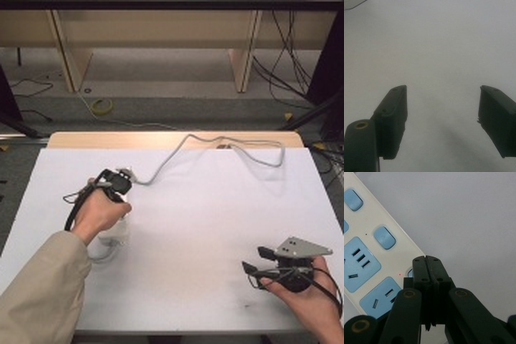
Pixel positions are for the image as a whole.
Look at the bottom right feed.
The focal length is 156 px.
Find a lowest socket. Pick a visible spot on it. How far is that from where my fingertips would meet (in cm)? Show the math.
Where the fingertips would meet: pixel (426, 267), depth ≈ 11.2 cm
Lowest socket: pixel (381, 300), depth ≈ 12.1 cm
Forward = object depth - fingertip depth = 12.1 - 11.2 = 0.9 cm
Right of the fingertips ≈ -3.5 cm
Down from the fingertips ≈ 2.7 cm
Straight-line distance = √(forward² + right² + down²) = √(0.9² + (-3.5)² + 2.7²) = 4.5 cm
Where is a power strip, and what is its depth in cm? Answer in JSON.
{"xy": [350, 254], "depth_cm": 12.5}
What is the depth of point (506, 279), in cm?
14.2
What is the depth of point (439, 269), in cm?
8.8
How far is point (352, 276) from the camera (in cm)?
12.4
